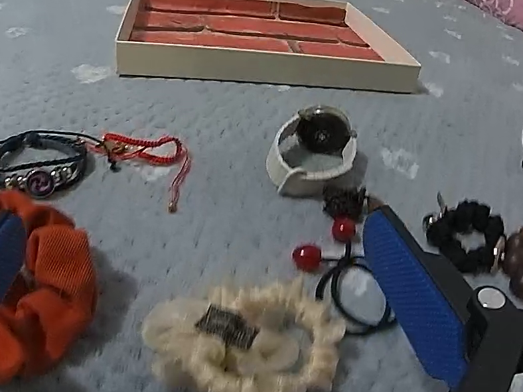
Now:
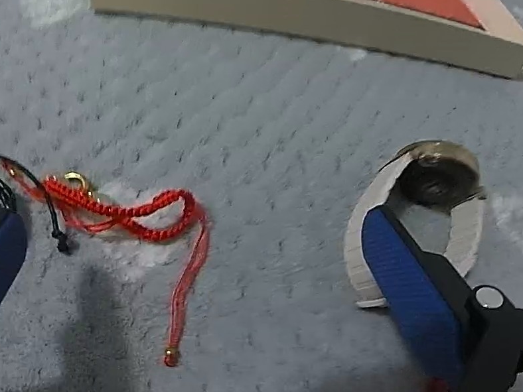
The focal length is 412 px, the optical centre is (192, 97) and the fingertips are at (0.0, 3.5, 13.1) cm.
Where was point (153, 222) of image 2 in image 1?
[159, 153]
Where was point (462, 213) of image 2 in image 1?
[347, 150]
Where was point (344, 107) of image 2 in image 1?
[272, 110]
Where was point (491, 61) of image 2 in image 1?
[390, 82]
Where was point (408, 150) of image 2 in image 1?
[299, 114]
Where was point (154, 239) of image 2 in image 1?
[160, 163]
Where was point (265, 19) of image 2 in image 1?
[224, 73]
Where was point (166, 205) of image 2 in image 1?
[166, 143]
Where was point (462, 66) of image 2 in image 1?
[366, 89]
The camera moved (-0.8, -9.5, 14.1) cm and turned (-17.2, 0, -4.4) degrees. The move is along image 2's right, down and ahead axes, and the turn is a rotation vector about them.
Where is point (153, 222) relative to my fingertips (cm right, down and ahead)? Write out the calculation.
Match in image 1: (159, 153)
Lens distortion: small
Corrected for the turn = (159, 153) rotated by (17.2, 0, 4.4) degrees = (159, 26)
Parallax in y = 26 − 222 = -196 px
Pixels from centre = 26 − 97 = -71 px
Depth = (focal length × move down − pixels from centre × move ahead) ÷ parallax = (412 × (-9.5) − (-71) × 14.1) ÷ (-196) = (-3914 − (-1001.1)) ÷ (-196) = -2912.9 ÷ (-196) = 14.9 cm
Right of the camera ≈ -1.5 cm
Down from the camera ≈ 4.7 cm
Offset = (right, down, depth) − fingertips = (-1.5, 4.7, 14.9) − (0.0, 3.5, 13.1) = (-1.5, 1.2, 1.8) cm
Between the fingers? maybe
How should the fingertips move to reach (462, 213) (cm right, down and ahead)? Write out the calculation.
Match in image 1: (347, 150)
Lens distortion: too large to triangulate
Estimated depth ≈ 15.5 cm
Right of the camera ≈ 12.5 cm
Down from the camera ≈ 5.4 cm
Offset = (right, down, depth) − fingertips = (12.5, 5.4, 15.5) − (0.0, 3.5, 13.1) = (12.5, 1.9, 2.4) cm
Between the fingers? no
